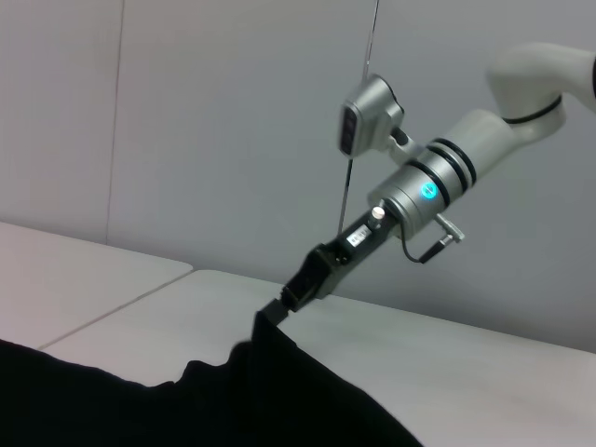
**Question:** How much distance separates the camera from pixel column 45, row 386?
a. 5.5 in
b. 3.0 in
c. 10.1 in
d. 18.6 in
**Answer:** d. 18.6 in

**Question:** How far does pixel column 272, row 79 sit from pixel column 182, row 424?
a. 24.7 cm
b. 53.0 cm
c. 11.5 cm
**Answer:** b. 53.0 cm

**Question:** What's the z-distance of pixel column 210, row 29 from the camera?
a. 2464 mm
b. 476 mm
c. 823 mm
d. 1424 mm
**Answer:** c. 823 mm

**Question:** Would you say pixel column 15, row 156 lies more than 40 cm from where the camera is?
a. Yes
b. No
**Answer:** a. Yes

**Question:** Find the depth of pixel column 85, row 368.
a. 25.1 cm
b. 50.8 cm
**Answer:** b. 50.8 cm

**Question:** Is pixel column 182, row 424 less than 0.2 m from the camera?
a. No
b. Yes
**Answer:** a. No

